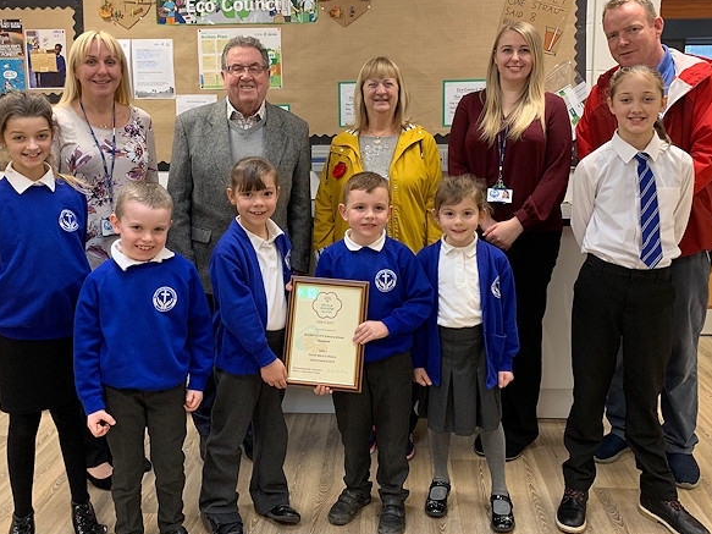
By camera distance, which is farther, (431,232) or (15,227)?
(431,232)

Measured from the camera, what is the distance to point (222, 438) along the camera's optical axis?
84.7 inches

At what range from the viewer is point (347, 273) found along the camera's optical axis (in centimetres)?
215

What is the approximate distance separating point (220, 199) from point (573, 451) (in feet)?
4.87

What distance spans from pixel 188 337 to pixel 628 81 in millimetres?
1491

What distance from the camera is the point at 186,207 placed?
8.22 feet

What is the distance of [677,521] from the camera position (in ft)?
7.16

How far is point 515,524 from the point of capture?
7.41 feet

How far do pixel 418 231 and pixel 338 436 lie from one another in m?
1.00

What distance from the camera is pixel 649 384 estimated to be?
2150mm

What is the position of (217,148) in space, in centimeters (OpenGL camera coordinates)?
(-49, 42, -245)

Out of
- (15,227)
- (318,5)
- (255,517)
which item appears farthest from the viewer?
(318,5)

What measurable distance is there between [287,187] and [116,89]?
27.5 inches

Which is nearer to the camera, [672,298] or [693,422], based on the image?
[672,298]

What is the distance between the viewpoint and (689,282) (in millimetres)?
2320

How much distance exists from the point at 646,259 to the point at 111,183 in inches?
69.3

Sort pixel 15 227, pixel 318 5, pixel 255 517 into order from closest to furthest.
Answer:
pixel 15 227, pixel 255 517, pixel 318 5

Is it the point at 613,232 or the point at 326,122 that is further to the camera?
the point at 326,122

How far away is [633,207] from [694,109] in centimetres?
46

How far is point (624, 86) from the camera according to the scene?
79.2 inches

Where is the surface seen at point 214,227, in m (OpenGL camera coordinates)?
(-0.51, 0.14, -2.49)

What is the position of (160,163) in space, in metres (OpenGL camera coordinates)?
(-1.01, 0.54, -3.55)

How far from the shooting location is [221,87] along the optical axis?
3418 mm
